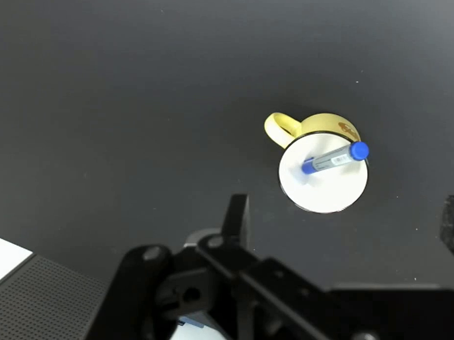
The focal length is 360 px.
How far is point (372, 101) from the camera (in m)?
0.424
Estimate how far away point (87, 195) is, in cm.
54.7
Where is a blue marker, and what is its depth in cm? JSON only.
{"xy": [353, 153], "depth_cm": 33.0}
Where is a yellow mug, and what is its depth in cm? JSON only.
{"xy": [277, 123], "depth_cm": 41.5}
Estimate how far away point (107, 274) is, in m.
0.612
